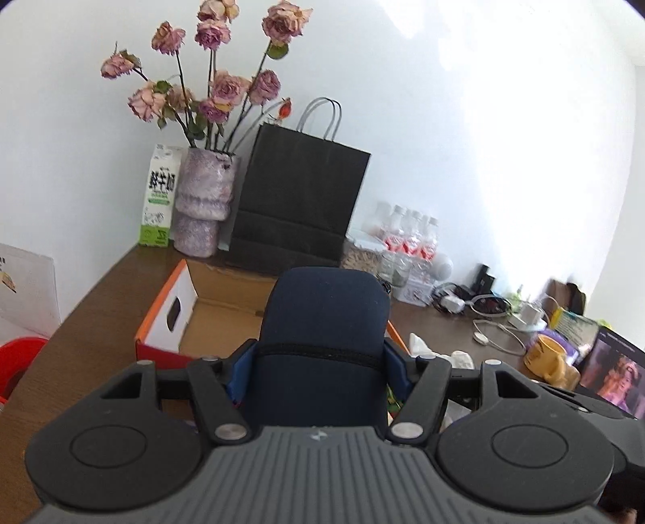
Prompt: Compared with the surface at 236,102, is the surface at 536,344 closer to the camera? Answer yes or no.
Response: No.

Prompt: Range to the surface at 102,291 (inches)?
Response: 16.0

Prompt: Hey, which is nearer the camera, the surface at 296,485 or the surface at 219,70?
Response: surface at 296,485

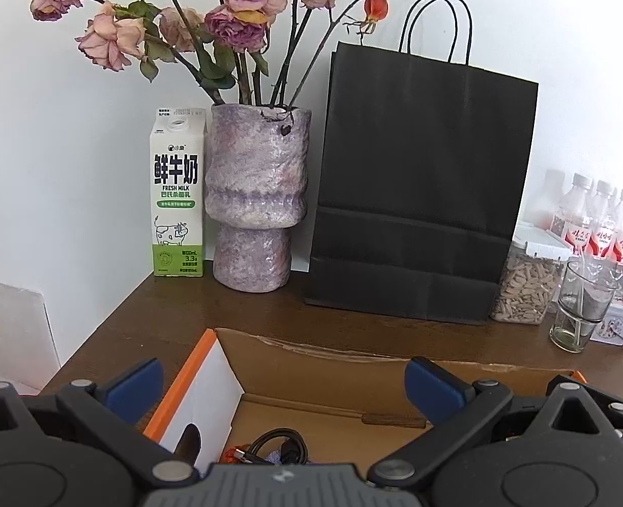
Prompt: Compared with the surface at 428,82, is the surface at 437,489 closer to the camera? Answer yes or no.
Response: Yes.

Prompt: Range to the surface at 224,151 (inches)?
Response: 17.0

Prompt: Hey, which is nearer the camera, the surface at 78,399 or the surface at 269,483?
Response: surface at 269,483

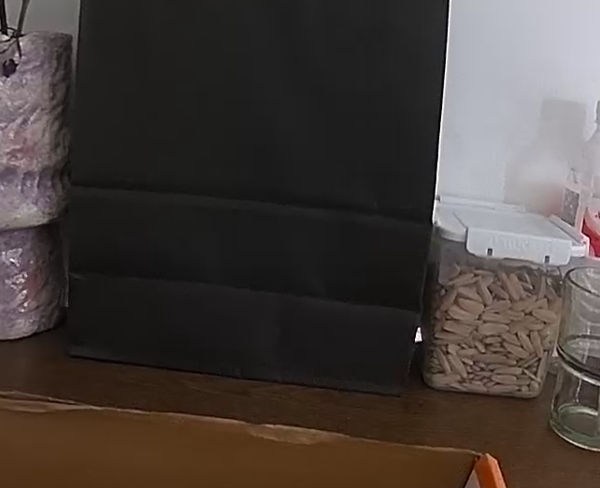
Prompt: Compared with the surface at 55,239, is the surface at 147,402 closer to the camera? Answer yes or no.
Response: Yes.

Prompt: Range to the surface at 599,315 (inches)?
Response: 17.9

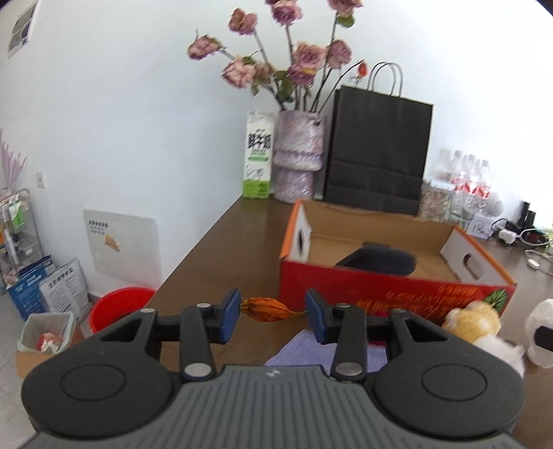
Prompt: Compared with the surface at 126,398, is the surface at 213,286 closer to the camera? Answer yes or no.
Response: No.

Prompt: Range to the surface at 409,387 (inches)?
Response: 1.9

